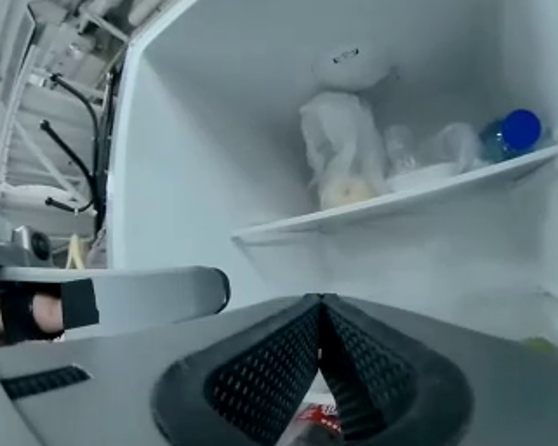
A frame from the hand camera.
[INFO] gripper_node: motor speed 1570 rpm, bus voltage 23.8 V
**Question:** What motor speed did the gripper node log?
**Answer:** The logged motor speed was 1570 rpm.

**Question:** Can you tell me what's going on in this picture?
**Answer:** A gripper with dark textured fingertips is in front of an open white compartment, like a fridge, with a plastic bag and a bottle on its shelf.

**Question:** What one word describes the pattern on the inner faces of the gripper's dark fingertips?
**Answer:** Mesh

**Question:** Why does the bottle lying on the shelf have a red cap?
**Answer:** The cap on that bottle is actually blue, not red.

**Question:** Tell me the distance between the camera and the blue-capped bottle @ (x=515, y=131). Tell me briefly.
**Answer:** Approximately 18.8 cm.

